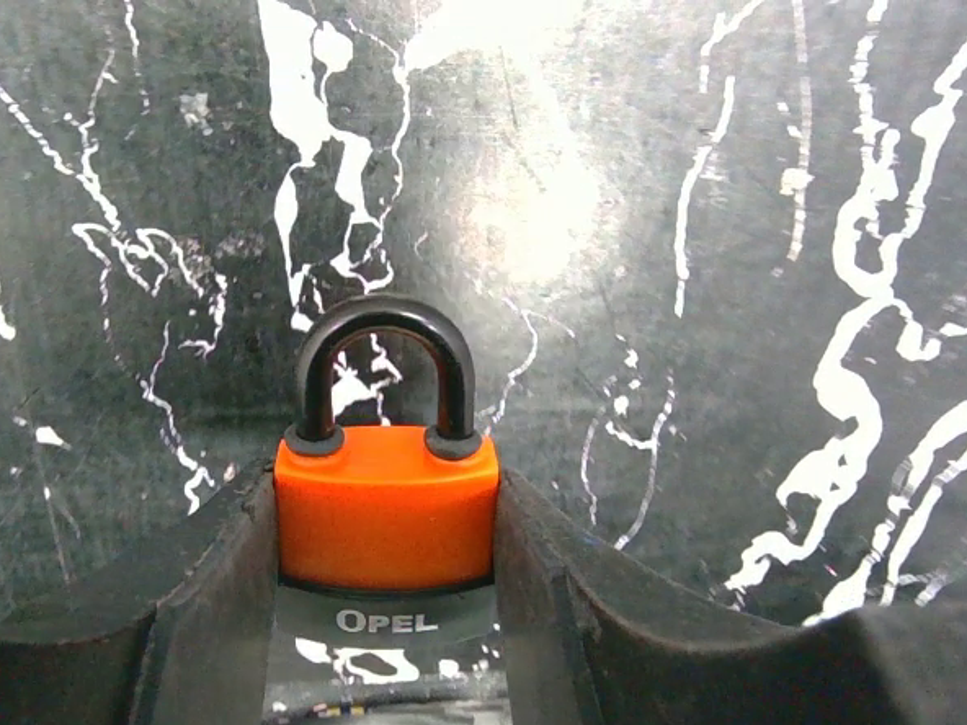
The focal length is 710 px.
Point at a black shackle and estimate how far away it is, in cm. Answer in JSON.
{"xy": [360, 317], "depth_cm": 11.8}
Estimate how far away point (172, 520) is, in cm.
18.9
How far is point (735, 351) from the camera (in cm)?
18.1
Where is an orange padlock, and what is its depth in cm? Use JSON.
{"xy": [383, 489], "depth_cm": 12.3}
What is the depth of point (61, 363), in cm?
16.3
